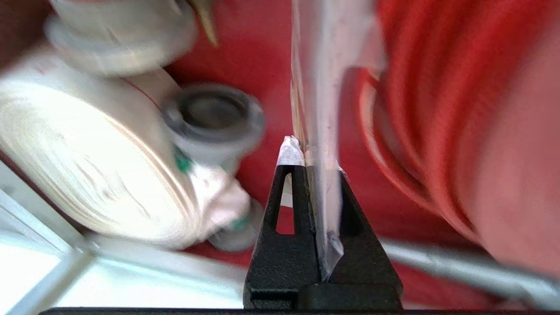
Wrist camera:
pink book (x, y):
Pink book not found.
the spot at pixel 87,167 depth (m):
0.303
